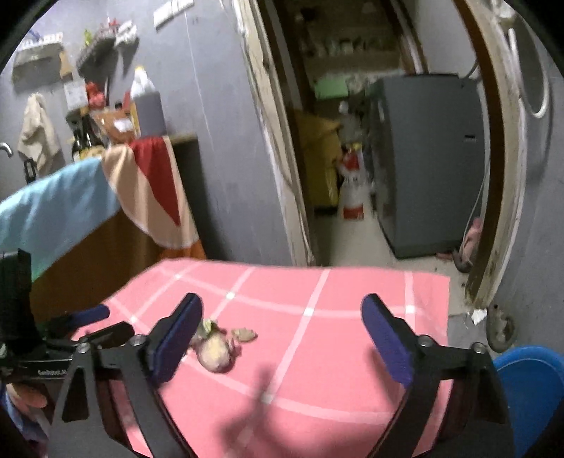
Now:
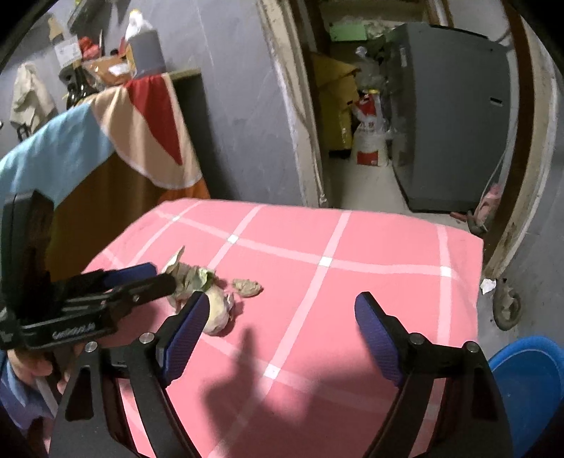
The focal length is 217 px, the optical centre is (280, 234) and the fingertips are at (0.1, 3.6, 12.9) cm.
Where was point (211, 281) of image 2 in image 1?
[215, 330]
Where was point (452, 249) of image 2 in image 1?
[417, 290]
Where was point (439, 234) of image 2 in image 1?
[406, 279]
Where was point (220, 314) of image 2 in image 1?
[222, 355]
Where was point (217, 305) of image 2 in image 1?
[220, 348]
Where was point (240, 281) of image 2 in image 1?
[238, 329]
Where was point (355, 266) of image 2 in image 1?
[334, 313]
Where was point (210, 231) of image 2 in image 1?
[210, 288]
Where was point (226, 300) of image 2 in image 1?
[227, 344]
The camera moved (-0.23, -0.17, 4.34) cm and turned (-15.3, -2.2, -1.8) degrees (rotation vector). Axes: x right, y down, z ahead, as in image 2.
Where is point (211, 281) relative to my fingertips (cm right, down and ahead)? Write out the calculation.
Match in image 1: (215, 330)
Lens distortion: too large to triangulate
Depth by eye: about 17.6 cm
Right of the camera: about -5.8 cm
Down from the camera: about 4.0 cm
From the fingertips = (right, down, depth) - fingertips = (-5.8, 4.0, 17.6) - (0.1, 3.6, 12.9) = (-5.9, 0.4, 4.7) cm
If I closed now, would that point be between the fingertips? no
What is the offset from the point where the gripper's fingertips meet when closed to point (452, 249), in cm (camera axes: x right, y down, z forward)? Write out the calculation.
Match in image 1: (417, 290)
Lens distortion: too large to triangulate
Depth by eye: about 14.5 cm
Right of the camera: about 15.0 cm
Down from the camera: about 1.3 cm
From the fingertips = (right, down, depth) - fingertips = (15.0, 1.3, 14.5) - (0.1, 3.6, 12.9) = (14.9, -2.3, 1.6) cm
If I closed now, would that point be between the fingertips? no
